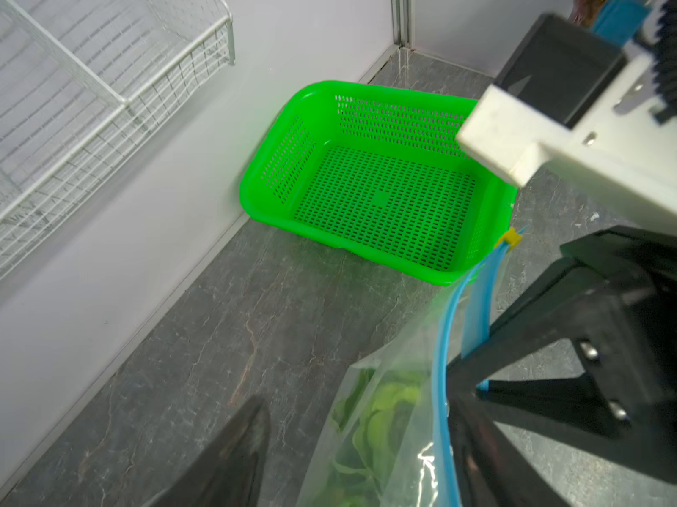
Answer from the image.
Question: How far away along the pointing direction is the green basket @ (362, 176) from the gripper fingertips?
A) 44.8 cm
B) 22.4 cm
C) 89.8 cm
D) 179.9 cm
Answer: A)

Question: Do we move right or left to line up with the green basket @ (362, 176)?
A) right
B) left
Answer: A)

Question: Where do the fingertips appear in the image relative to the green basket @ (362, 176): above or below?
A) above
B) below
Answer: B)

